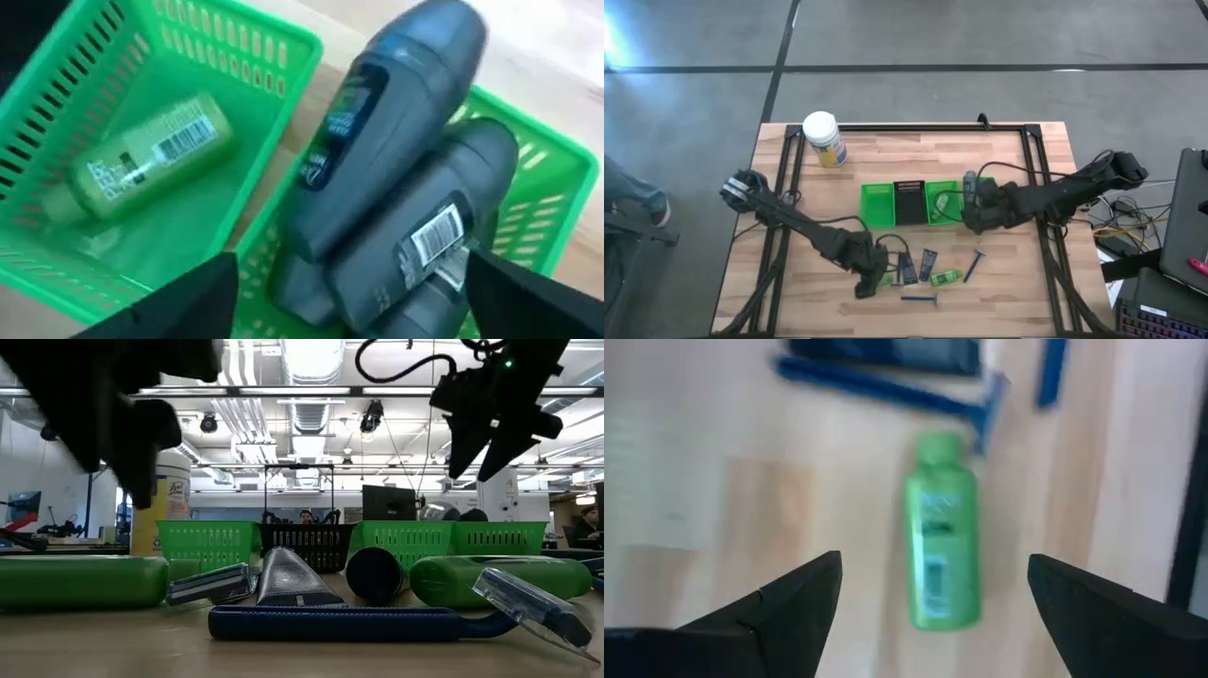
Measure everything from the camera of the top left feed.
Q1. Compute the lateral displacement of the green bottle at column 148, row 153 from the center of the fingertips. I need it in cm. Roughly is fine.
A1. left 10 centimeters

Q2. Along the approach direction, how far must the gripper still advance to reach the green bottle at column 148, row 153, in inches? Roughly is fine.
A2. about 4 inches

